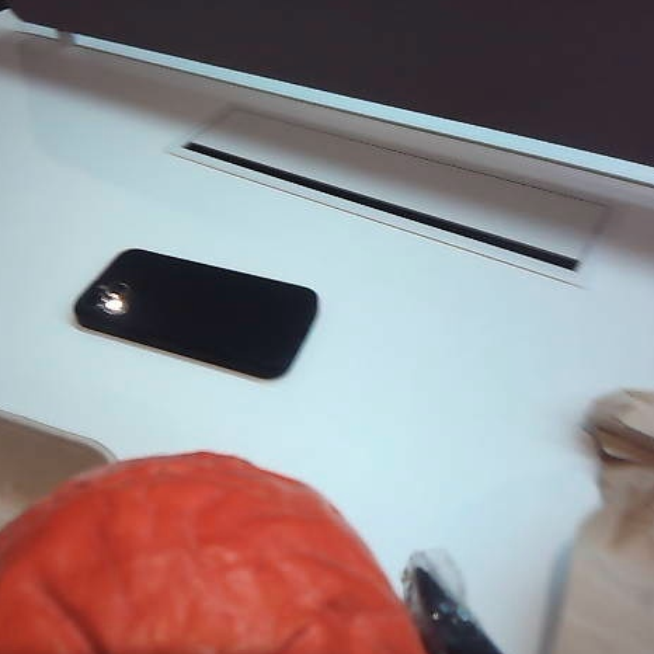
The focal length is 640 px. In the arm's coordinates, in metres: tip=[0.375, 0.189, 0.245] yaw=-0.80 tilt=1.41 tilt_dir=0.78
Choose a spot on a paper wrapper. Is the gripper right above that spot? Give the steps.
Paper wrapper: at (622, 622)
Going straight down, the gripper lands at: (185, 581)
Gap right in the image ≈ 0.145 m
Gap up in the image ≈ 0.071 m (measured in the arm's xy plane; from this camera angle, the point appears below the landing spot)
Image right, in the arm's axes = (cos(yaw), sin(yaw)) = (cos(-0.80), sin(-0.80)) = (0.697, -0.717)
Image up, in the arm's axes = (-sin(yaw), cos(yaw)) = (0.717, 0.697)
Move = gap right × image right + gap up × image up = 0.145 × (0.697, -0.717) + 0.071 × (0.717, 0.697) = (0.152, -0.054) m
New position = tip + move = (0.375, 0.189) + (0.152, -0.054) = (0.527, 0.135) m
Length of the move = √(0.152² + (-0.054)²) = 0.161 m
Lined up (within 0.02 m)? 0.161 ≥ 0.02, so no
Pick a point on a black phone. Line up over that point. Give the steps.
Black phone: at (242, 322)
Going straight down, the gripper lands at: (185, 581)
Gap right in the image ≈ -0.010 m (measured in the arm's xy plane; from this camera angle, the point appears right of the landing spot)
Gap up in the image ≈ 0.282 m
Image right, in the arm's axes = (cos(yaw), sin(yaw)) = (cos(-0.80), sin(-0.80)) = (0.697, -0.717)
Image up, in the arm's axes = (-sin(yaw), cos(yaw)) = (0.717, 0.697)
Move = gap right × image right + gap up × image up = -0.010 × (0.697, -0.717) + 0.282 × (0.717, 0.697) = (0.195, 0.204) m
New position = tip + move = (0.375, 0.189) + (0.195, 0.204) = (0.570, 0.393) m
Length of the move = √(0.195² + 0.204²) = 0.282 m
Lined up before moving (within 0.02 m)? 0.282 ≥ 0.02, so no
